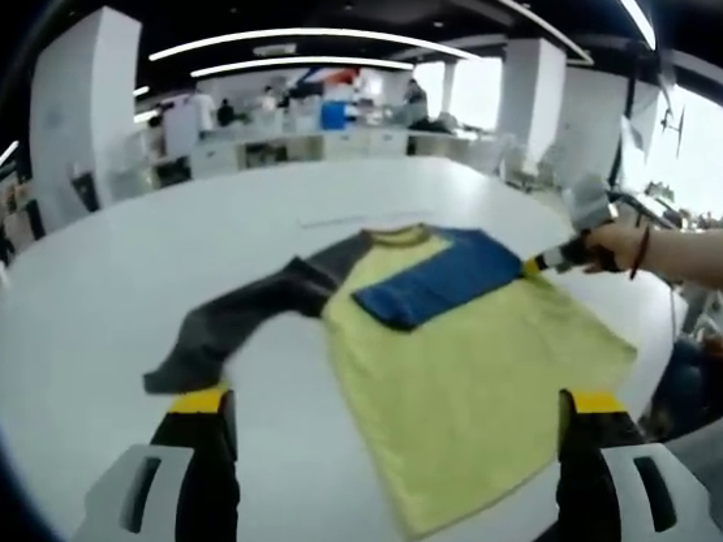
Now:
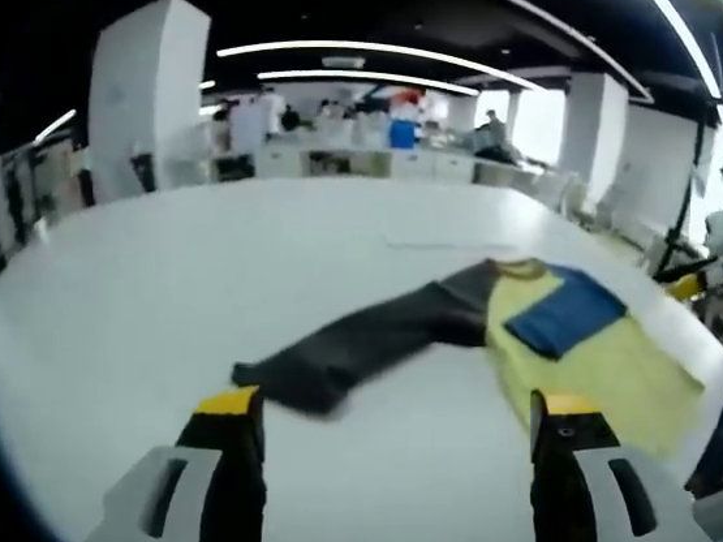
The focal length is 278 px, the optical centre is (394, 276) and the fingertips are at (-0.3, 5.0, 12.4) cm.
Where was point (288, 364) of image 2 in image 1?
[179, 358]
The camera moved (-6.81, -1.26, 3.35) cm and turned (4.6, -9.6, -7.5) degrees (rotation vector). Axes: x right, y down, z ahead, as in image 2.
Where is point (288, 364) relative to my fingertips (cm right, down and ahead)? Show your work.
Same point in image 1: (179, 358)
Lens distortion: too large to triangulate
Depth by eye: about 24.1 cm
Right of the camera: about -10.1 cm
Down from the camera: about 8.3 cm
Offset = (right, down, depth) - fingertips = (-10.1, 8.3, 24.1) - (-0.3, 5.0, 12.4) = (-9.8, 3.3, 11.7) cm
Between the fingers? no
